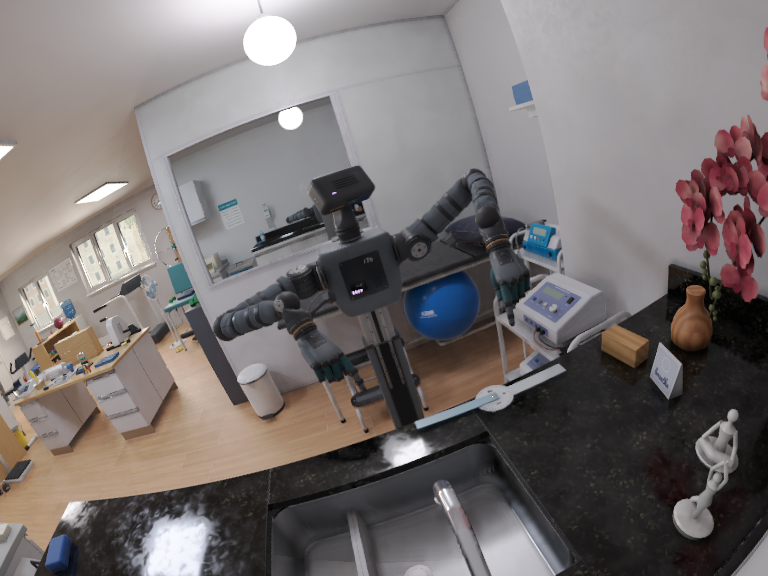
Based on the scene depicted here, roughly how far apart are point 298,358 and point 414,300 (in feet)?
3.657

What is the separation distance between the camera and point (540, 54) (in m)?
0.908

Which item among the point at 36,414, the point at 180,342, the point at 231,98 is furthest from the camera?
the point at 180,342

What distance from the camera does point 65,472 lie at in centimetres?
209.4

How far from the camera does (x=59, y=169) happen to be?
2.025 meters

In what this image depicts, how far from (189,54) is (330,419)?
2.555 m

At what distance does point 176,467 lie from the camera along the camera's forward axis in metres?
2.066

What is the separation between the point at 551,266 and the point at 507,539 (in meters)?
1.337

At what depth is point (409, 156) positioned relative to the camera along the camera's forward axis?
7.888 ft

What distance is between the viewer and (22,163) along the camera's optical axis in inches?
57.16

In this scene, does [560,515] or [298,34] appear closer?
[560,515]

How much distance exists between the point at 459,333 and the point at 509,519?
1.659 metres

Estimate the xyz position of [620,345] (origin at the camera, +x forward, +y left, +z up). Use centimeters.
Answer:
(61.3, -49.8, -12.1)

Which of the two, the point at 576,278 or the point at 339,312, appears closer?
the point at 576,278

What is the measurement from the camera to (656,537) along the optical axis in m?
0.277

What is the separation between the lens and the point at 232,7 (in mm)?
1255

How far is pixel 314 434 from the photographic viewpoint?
2.161 metres

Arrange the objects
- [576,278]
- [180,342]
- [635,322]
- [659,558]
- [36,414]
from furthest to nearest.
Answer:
[180,342] > [36,414] > [576,278] > [635,322] > [659,558]

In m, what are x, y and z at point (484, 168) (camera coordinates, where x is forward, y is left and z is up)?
(2.541, -0.783, 0.931)

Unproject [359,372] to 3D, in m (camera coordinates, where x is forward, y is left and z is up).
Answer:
(2.744, 0.196, -0.678)

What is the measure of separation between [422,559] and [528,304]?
0.898m

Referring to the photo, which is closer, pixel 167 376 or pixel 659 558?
pixel 659 558

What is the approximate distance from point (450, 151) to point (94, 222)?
20.709 ft
